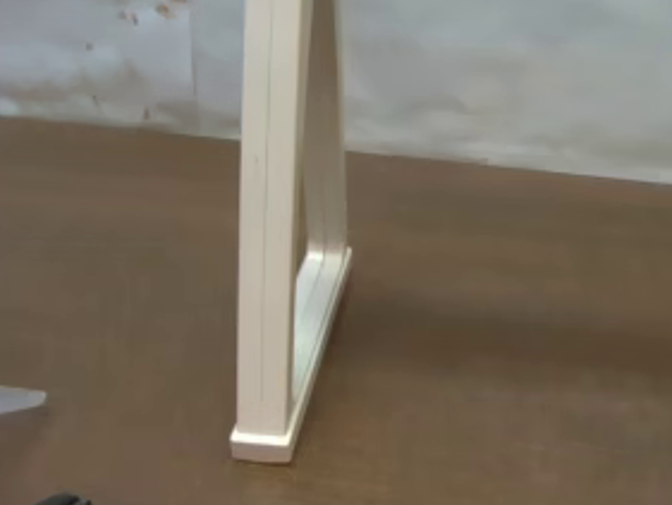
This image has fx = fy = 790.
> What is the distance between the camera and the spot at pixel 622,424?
0.362 m
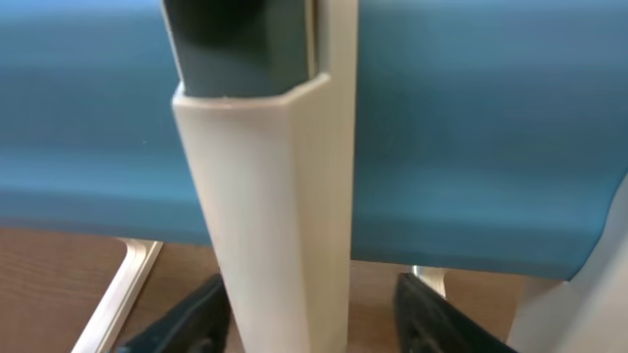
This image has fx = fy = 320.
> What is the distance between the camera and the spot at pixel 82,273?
0.343 m
